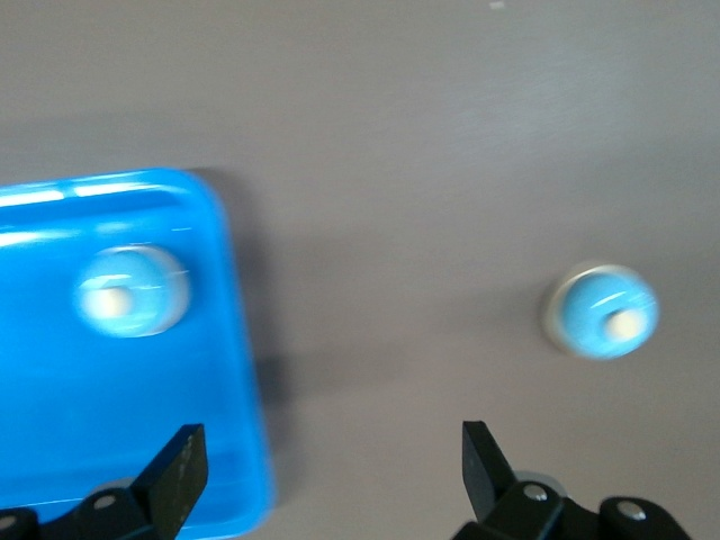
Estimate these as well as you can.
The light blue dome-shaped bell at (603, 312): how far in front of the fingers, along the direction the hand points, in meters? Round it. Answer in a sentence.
The axial distance from the jaws to the light blue dome-shaped bell at (603, 312) is 0.11 m.
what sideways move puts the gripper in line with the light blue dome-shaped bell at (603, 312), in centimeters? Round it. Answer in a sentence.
The lateral move that lines the hand up with the light blue dome-shaped bell at (603, 312) is 16 cm right.
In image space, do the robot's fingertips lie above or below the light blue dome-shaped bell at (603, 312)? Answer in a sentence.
The robot's fingertips appear below the light blue dome-shaped bell at (603, 312) in the camera image.
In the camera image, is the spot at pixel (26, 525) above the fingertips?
No.
